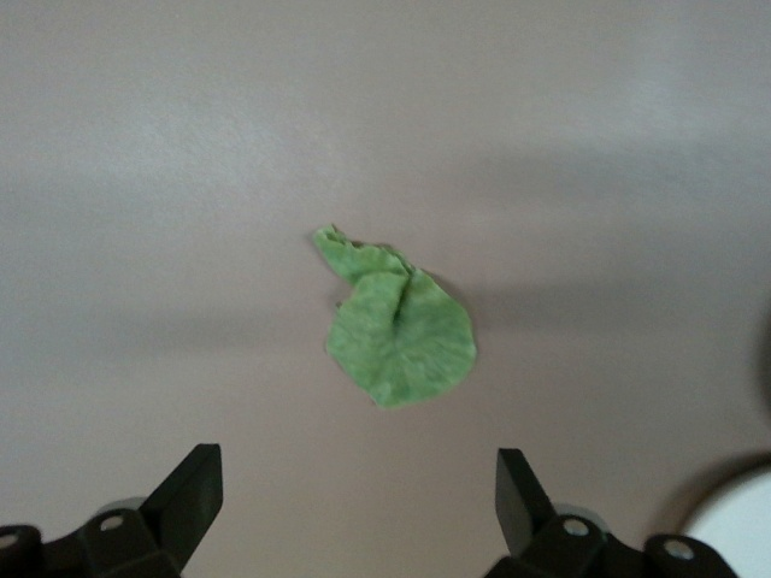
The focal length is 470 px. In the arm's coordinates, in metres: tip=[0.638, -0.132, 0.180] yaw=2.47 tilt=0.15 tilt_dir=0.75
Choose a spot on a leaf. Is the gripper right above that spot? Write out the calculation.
Leaf: at (400, 336)
Spot straight below the gripper: (379, 328)
Gap right in the picture ≈ 0.014 m
Gap up in the picture ≈ -0.010 m
Picture right, in the arm's axes = (cos(yaw), sin(yaw)) = (cos(2.47), sin(2.47)) = (-0.783, 0.622)
Picture up, in the arm's axes = (-sin(yaw), cos(yaw)) = (-0.622, -0.783)
Move = gap right · picture right + gap up · picture up = 0.014 · (-0.783, 0.622) + (-0.010) · (-0.622, -0.783) = (-0.005, 0.017) m
New position = tip + move = (0.638, -0.132) + (-0.005, 0.017) = (0.633, -0.115) m
Distance to move = √((-0.005)² + 0.017²) = 0.018 m
Lined up (within 0.02 m)? 0.018 < 0.02, so yes
